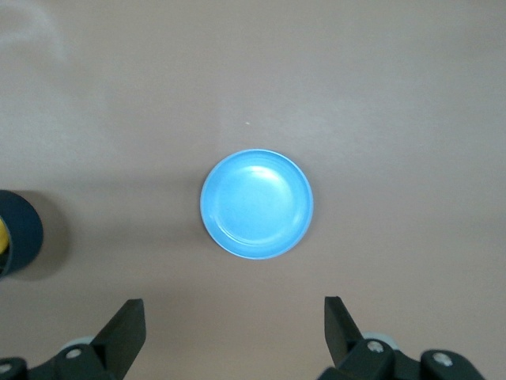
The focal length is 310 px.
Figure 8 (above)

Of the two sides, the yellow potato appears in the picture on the left.
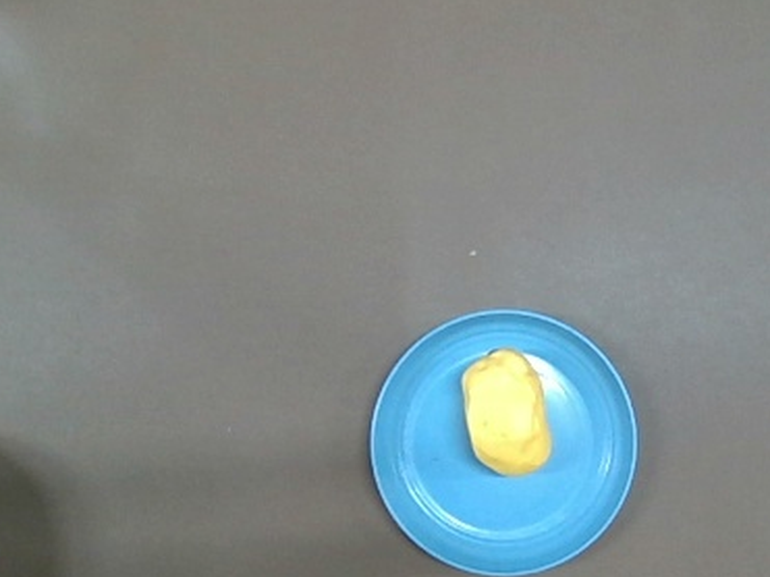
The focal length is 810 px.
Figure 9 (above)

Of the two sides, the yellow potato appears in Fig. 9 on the right.
